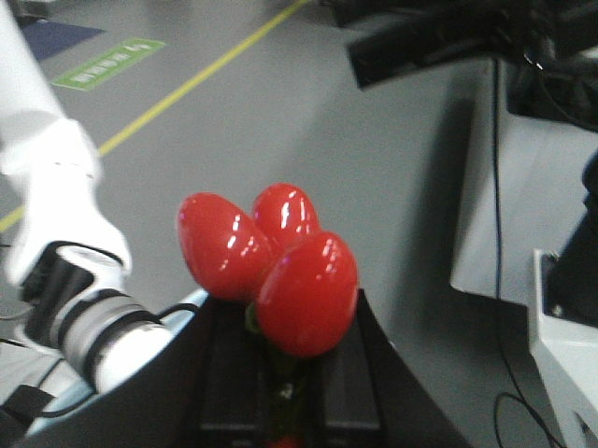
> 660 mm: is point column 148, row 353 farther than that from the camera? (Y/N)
N
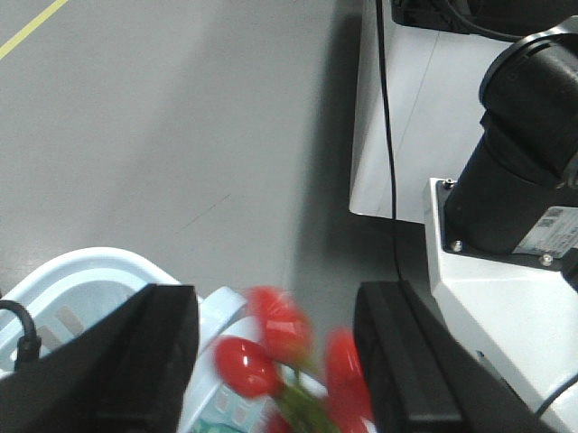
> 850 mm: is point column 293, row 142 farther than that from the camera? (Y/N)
Y
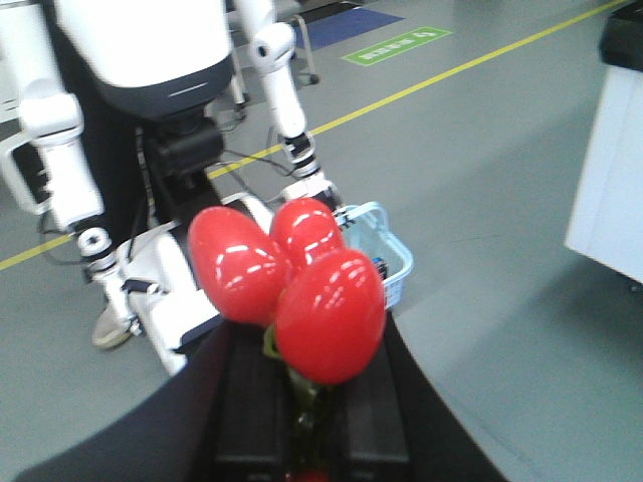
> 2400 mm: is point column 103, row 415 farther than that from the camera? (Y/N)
N
